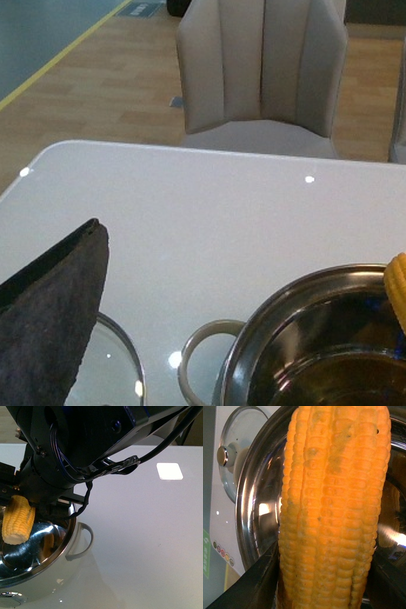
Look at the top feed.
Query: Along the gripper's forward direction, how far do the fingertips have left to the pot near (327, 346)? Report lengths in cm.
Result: 17.4 cm
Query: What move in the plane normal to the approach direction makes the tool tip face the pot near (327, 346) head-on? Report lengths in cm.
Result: right 5.1 cm; down 27.3 cm
